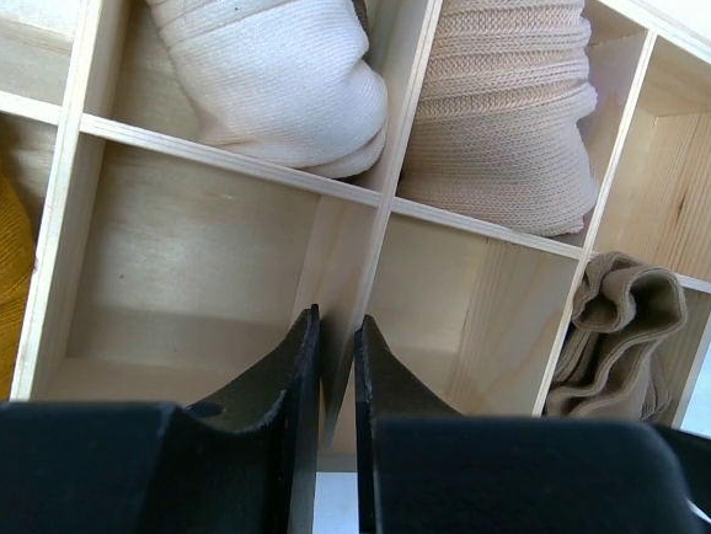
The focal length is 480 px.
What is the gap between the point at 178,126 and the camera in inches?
5.98

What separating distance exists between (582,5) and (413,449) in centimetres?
14.3

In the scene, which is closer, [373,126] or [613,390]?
[373,126]

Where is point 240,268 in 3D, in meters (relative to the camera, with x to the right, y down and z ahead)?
(-0.040, 0.001, 0.167)

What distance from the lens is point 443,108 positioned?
0.135 m

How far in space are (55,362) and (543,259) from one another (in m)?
0.158

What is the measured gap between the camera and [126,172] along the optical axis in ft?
0.492

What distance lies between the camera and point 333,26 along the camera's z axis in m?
0.115

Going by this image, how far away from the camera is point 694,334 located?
0.613ft

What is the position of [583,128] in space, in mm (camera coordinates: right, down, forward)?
(78, -47, 163)

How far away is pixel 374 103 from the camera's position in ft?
0.405

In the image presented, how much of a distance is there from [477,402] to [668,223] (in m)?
0.116

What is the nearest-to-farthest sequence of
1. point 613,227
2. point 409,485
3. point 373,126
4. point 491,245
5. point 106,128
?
point 409,485, point 106,128, point 373,126, point 491,245, point 613,227

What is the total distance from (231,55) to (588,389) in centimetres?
15.2

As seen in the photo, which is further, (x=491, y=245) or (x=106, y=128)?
(x=491, y=245)

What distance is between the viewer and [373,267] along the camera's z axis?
5.11 inches

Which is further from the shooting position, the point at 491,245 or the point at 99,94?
the point at 491,245

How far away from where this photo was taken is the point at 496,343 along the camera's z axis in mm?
185

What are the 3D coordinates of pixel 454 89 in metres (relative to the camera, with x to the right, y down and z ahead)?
(0.027, -0.049, 0.133)

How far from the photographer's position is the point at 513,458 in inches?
1.28

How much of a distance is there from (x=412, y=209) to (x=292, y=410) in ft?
0.234

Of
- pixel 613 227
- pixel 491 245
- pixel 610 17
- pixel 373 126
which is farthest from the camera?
pixel 613 227

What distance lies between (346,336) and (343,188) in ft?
0.124
